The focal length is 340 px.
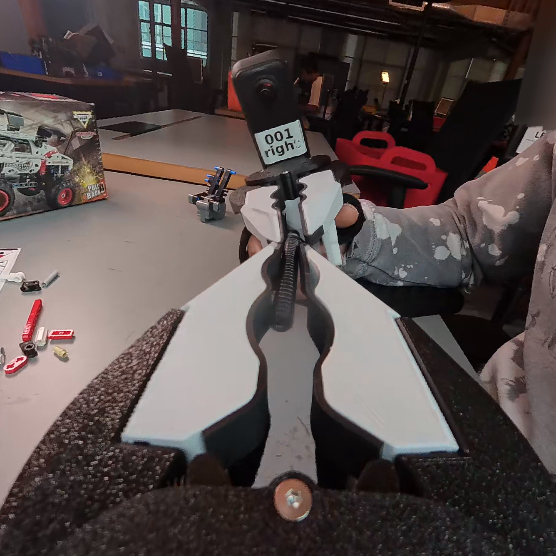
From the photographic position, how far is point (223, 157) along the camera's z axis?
849 millimetres

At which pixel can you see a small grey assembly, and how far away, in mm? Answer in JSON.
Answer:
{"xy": [213, 194], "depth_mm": 547}

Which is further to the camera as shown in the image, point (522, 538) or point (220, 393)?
point (220, 393)

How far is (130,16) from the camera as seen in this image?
4.148 meters

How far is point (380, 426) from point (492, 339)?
47.8 cm

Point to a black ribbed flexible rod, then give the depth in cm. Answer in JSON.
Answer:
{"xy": [286, 285], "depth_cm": 13.2}

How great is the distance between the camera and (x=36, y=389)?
239 millimetres

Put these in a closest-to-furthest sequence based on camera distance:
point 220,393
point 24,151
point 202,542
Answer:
point 202,542 → point 220,393 → point 24,151

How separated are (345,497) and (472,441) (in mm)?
29

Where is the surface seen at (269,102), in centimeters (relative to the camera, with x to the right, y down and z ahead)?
(-0.6, -13.8, 26.5)

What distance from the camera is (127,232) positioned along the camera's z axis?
0.476 metres

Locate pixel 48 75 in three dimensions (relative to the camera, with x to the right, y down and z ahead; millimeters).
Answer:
(-1733, -1538, 2648)

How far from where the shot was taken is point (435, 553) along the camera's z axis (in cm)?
4.5

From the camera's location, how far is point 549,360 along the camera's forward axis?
242 millimetres

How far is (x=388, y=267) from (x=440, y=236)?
0.260 ft

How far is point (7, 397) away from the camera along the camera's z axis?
230 mm

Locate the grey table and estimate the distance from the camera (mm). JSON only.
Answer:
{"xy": [133, 272], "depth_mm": 388}

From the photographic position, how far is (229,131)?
1.274 m

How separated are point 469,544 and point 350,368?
3.7 cm
